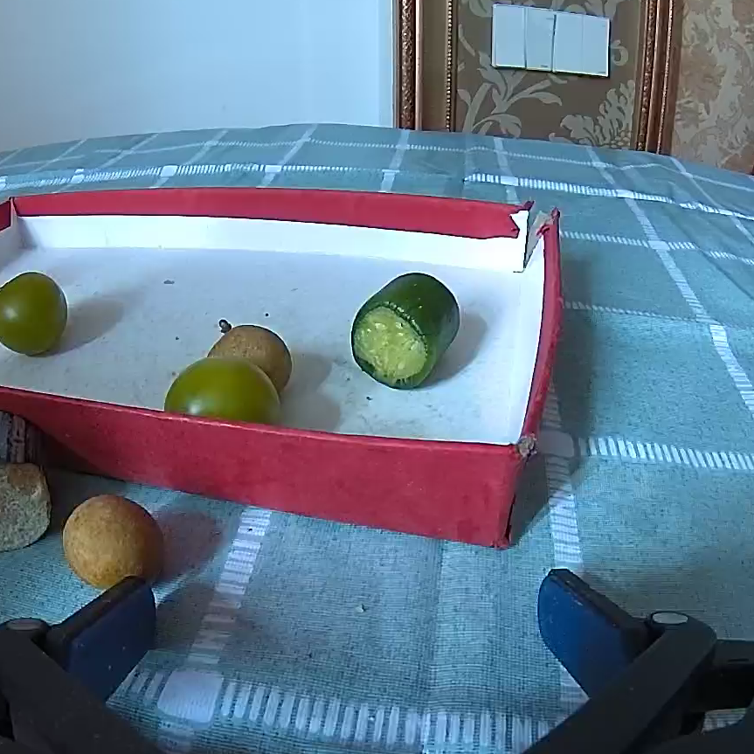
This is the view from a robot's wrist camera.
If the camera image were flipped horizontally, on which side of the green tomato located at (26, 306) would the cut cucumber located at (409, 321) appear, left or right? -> left
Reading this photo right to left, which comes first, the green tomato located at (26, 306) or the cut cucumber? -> the cut cucumber
